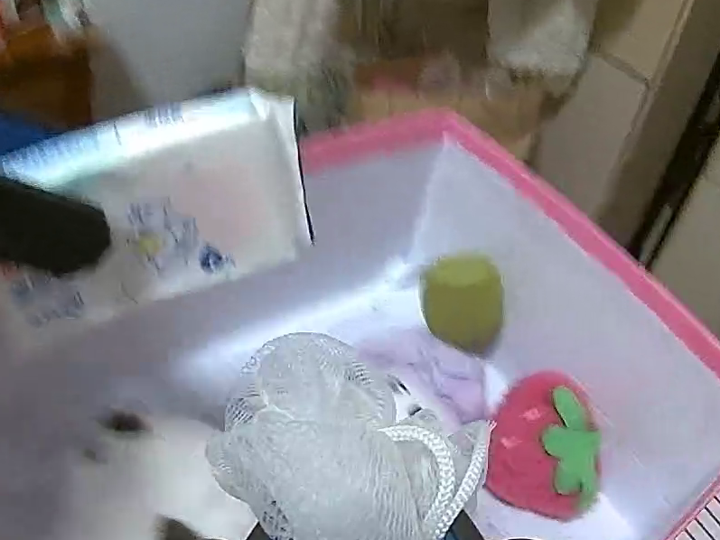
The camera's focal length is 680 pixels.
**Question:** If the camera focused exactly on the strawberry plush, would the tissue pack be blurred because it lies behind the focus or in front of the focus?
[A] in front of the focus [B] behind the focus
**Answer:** A

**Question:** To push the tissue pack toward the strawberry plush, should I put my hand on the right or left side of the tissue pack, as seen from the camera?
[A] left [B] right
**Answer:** A

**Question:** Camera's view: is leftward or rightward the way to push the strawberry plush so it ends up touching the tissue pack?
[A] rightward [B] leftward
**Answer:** B

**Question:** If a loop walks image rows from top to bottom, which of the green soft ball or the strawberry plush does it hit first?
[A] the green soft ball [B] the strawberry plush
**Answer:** A

